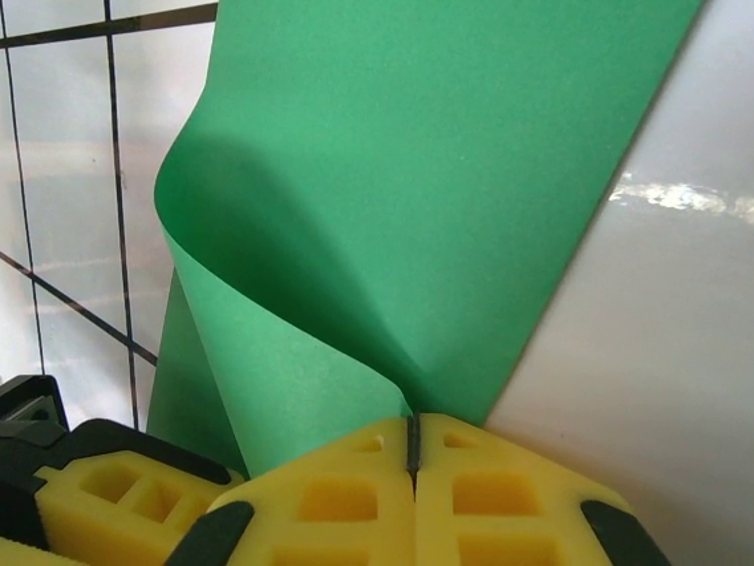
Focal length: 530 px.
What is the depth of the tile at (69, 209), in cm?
19.5
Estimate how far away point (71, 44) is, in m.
0.171
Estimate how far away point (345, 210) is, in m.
0.095
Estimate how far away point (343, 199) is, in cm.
9.5
